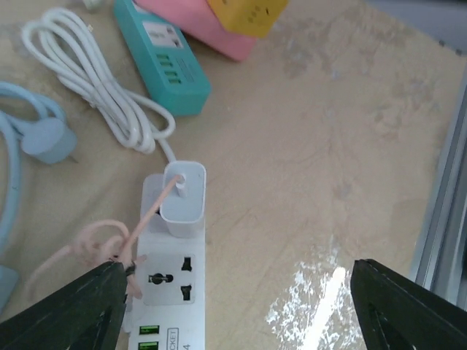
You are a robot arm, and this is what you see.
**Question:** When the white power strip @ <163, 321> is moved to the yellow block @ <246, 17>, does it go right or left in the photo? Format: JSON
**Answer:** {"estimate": "right"}

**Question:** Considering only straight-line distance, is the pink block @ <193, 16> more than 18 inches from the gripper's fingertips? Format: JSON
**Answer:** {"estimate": false}

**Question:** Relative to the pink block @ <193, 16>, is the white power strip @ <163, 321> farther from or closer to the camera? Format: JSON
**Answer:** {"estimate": "closer"}

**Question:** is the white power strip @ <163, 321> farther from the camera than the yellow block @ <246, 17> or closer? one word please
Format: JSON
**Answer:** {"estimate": "closer"}

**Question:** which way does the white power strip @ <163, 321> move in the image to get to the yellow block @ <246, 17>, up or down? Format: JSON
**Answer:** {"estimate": "up"}

